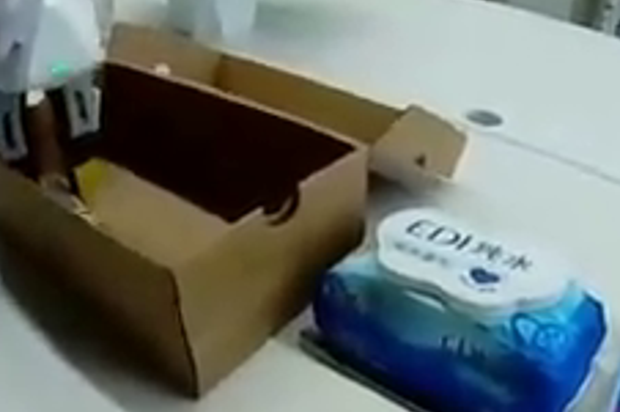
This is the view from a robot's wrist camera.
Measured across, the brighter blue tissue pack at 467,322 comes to 13 cm.
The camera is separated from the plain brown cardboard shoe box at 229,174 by 42 cm.
